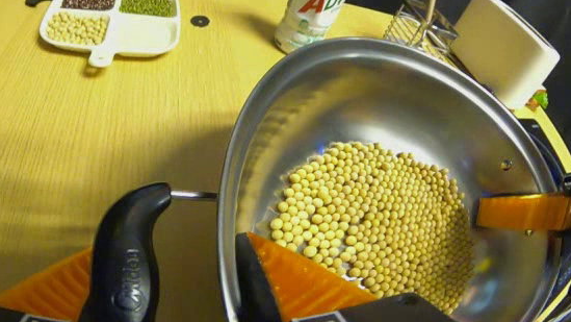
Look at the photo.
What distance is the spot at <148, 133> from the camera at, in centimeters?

26.1 cm

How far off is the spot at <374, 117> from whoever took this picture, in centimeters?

27.6 cm

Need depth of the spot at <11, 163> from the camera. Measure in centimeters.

18.7 cm

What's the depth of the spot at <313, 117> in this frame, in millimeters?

236 mm

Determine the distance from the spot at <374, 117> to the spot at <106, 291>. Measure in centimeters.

24.3 cm

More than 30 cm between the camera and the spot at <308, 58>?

no

